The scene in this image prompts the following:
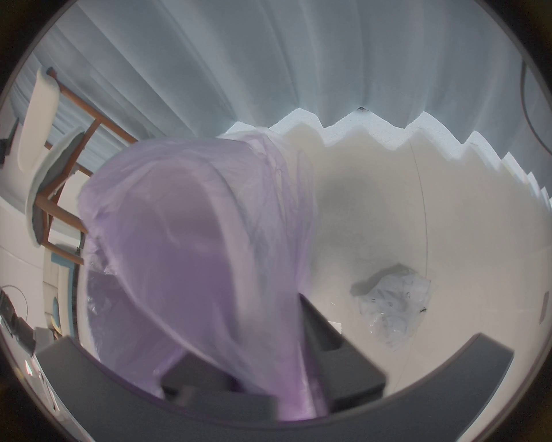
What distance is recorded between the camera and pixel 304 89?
314mm

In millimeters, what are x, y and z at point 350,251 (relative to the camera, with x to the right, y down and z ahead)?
(123, 50, 227)

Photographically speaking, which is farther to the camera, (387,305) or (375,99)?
(375,99)

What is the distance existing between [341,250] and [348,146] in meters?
0.227

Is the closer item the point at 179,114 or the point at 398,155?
the point at 398,155

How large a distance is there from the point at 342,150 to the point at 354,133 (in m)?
0.061

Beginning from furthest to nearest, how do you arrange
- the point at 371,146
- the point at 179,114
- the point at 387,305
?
the point at 179,114 → the point at 371,146 → the point at 387,305

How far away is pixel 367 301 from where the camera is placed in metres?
0.175

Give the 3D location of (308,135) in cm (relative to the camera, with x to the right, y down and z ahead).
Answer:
(8.3, -21.5, 33.7)

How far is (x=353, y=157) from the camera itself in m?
0.275

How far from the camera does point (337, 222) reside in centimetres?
25.0

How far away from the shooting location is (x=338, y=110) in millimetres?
272

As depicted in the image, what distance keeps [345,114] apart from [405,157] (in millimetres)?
165

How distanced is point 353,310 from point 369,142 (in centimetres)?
33.5

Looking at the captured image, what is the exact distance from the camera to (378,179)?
0.794ft

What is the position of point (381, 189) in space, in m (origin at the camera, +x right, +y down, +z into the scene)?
(0.195, -0.058, 0.235)

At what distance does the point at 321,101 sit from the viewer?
0.880ft

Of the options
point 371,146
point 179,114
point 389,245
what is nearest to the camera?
point 389,245

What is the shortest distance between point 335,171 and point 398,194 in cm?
12.9

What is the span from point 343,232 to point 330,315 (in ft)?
0.461

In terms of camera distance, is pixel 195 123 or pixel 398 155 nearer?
pixel 398 155

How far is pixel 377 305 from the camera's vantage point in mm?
160

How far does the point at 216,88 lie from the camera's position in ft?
1.106
